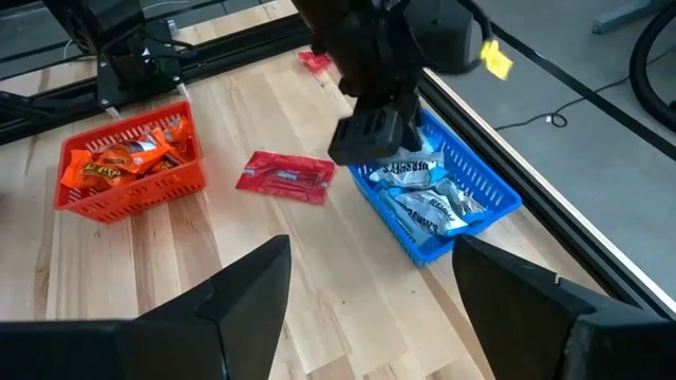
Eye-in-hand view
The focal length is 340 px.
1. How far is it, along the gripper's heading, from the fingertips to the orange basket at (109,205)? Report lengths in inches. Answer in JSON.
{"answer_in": 9.8}
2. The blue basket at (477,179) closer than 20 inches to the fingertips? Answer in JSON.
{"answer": true}
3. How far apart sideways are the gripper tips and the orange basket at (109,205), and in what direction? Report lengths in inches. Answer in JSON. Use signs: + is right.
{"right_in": -10.7}
